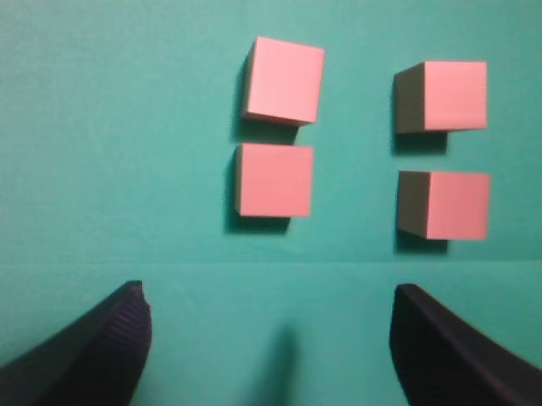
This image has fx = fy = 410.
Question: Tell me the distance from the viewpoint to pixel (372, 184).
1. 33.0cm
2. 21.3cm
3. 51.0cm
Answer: 2

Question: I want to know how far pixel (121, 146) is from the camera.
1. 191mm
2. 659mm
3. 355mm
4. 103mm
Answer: 1

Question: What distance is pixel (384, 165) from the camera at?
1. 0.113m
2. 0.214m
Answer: 2

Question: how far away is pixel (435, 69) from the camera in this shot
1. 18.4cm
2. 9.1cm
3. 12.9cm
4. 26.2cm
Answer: 1

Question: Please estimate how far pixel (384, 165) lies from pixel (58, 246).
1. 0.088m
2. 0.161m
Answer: 2

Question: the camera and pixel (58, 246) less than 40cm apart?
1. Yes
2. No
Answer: 1

